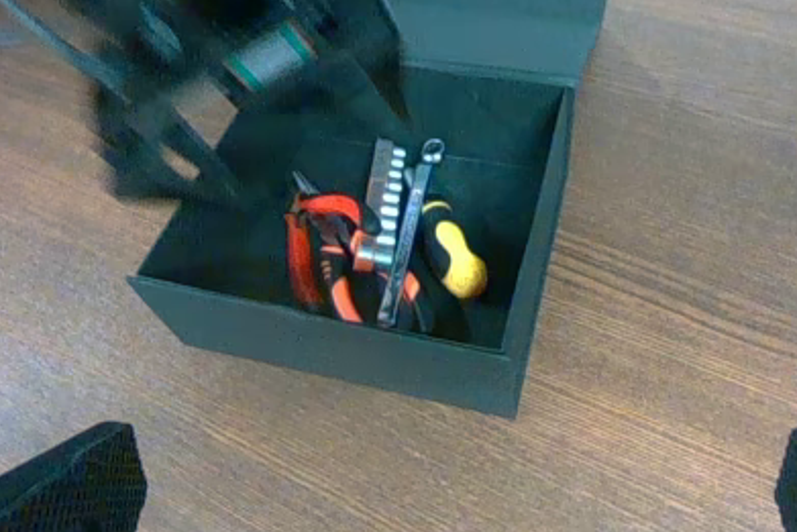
Query: how much further does the gripper need to advance to be level with the silver wrench
a. 0.35 m
b. 0.71 m
c. 2.91 m
d. 1.44 m
Result: a
Query: how much further does the gripper need to advance to be level with the screwdriver
a. 0.18 m
b. 0.40 m
c. 0.27 m
d. 0.60 m
Result: c
Query: Tell me the sideways offset of the silver wrench relative to the end effector.
a. left by 0.02 m
b. right by 0.02 m
Result: a
